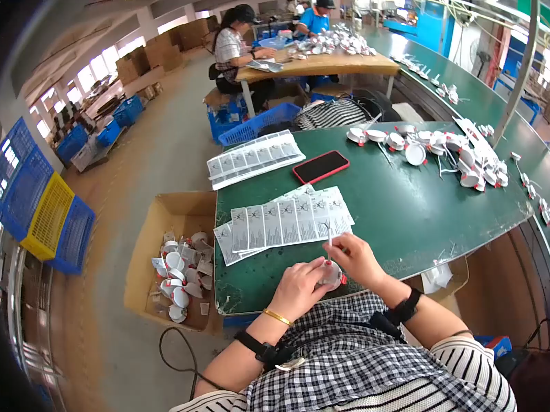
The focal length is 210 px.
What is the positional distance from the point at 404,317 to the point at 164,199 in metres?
0.842

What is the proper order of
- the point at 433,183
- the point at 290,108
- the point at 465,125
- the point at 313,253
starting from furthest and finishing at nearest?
1. the point at 290,108
2. the point at 465,125
3. the point at 433,183
4. the point at 313,253

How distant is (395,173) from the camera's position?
572 millimetres

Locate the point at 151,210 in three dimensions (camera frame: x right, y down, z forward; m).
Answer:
(-0.490, 0.016, 0.731)

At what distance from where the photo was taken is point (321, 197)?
21.66 inches

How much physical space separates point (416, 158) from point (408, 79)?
3.674ft

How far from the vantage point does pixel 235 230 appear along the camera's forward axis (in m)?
0.538

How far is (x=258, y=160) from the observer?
678 mm

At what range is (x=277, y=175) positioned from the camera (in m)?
0.637

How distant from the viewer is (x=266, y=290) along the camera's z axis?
44.2 cm

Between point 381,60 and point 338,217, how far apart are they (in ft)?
4.625

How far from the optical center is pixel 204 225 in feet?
2.765

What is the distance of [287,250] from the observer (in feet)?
1.604

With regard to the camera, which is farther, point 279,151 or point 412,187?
point 279,151

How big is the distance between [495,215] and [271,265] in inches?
28.82

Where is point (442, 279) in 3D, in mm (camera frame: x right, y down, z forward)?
(885, 404, 816)

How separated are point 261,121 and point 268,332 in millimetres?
1567

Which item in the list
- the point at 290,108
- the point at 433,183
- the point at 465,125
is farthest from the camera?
the point at 290,108

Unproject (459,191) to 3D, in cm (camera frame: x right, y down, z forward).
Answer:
(59.6, -5.0, 48.8)

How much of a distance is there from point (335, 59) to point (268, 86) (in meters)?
0.680

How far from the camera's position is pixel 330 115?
34.80 inches

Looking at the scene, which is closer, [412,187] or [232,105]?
[412,187]

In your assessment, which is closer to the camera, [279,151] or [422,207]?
[422,207]
